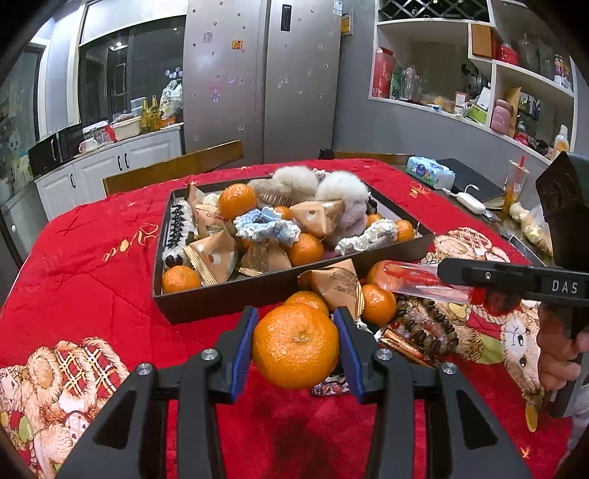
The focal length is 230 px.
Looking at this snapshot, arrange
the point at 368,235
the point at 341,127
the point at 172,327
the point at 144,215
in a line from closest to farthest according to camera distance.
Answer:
the point at 172,327
the point at 368,235
the point at 144,215
the point at 341,127

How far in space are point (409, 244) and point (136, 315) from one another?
298 mm

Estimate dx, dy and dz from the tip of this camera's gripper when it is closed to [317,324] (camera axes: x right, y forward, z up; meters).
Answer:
(0.010, -0.033, 0.002)

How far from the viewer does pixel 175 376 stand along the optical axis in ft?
0.22

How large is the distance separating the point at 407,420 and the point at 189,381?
0.07 meters

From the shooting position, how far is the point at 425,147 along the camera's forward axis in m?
0.81

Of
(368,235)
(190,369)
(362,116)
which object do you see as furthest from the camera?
(362,116)

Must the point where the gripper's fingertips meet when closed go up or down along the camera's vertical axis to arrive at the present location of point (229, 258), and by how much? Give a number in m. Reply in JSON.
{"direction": "up", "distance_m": 0.029}

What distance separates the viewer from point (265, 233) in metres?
0.19

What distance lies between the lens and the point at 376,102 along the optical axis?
0.97 metres

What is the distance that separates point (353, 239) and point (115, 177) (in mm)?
657

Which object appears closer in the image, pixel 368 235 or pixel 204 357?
pixel 204 357

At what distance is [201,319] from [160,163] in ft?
2.10

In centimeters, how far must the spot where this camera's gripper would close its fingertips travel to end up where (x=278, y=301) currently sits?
7.8

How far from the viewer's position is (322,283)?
0.17 m

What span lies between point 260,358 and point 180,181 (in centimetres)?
45.0

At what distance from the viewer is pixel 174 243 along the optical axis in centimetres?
20.9

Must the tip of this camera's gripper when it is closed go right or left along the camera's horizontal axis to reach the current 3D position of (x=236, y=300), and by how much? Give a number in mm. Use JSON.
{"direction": "left", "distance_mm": 49}

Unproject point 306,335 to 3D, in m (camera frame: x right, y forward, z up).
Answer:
(0.005, 0.093, -0.036)

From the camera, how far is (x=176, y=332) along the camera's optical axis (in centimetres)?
16.9

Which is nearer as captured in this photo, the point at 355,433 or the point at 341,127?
the point at 355,433

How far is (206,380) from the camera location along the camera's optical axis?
0.213ft

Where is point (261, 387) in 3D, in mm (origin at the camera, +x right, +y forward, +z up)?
(-25, 141, -98)

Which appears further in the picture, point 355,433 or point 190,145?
point 190,145

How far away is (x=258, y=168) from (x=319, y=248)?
1.106ft

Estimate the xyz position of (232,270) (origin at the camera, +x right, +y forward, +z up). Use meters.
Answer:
(-0.059, 0.206, -0.017)

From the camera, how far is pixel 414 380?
6.6 cm
